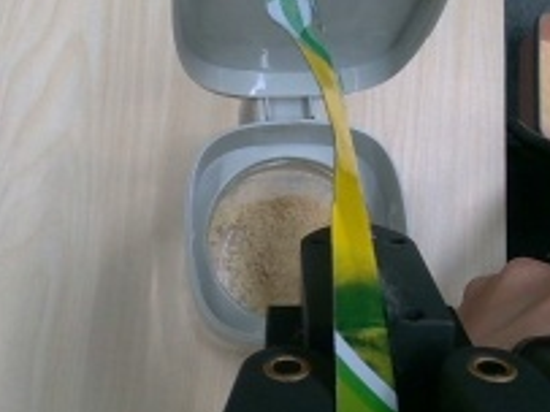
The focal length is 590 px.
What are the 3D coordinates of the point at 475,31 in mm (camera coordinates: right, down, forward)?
(118, -102, 344)

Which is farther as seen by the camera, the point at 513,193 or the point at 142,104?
the point at 513,193

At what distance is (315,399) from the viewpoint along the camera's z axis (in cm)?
6.8

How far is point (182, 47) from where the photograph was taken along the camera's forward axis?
0.169m

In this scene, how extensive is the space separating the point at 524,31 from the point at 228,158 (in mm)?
1058

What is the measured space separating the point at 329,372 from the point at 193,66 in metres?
0.127

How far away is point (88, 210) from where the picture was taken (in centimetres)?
29.2

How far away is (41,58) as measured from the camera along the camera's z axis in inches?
12.21

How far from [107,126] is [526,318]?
0.217m

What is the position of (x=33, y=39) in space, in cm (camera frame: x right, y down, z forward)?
(-12.4, -8.5, 31.2)

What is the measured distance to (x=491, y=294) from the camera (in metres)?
0.234

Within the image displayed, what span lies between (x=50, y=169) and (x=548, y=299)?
234 mm

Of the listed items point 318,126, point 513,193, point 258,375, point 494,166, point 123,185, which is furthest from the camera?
point 513,193

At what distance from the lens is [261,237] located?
8.27 inches

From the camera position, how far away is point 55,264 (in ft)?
0.931

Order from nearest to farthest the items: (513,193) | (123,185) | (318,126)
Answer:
(318,126), (123,185), (513,193)

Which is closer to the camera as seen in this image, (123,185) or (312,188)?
(312,188)

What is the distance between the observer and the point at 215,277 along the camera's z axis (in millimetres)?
202

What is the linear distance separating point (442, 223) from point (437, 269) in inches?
1.00

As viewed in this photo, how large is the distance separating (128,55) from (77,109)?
4.0 centimetres

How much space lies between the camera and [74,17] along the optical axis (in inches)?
12.52

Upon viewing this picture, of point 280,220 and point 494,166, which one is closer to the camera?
point 280,220

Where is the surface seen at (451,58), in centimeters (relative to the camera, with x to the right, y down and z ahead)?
(10.1, -8.4, 33.8)
